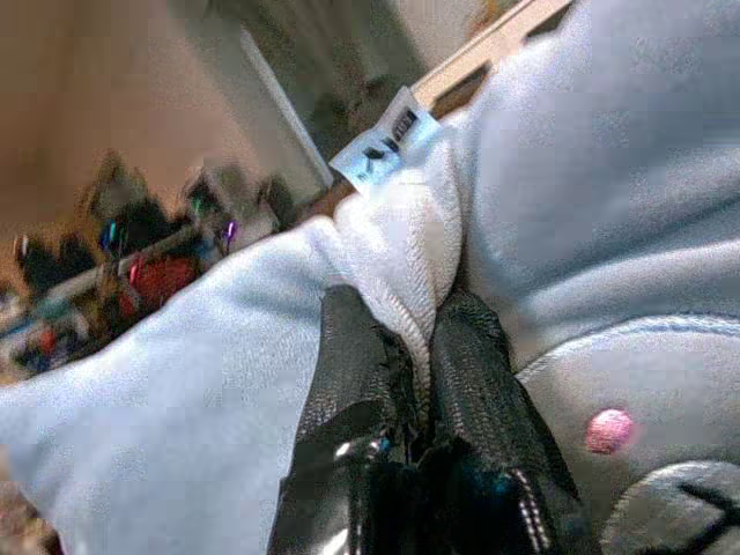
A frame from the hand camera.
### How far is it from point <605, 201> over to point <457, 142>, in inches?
1.2

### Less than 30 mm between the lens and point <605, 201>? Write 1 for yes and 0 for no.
0

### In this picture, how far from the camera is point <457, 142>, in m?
0.096

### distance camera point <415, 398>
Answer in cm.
6.9

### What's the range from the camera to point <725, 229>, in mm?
74

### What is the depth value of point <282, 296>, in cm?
10.7

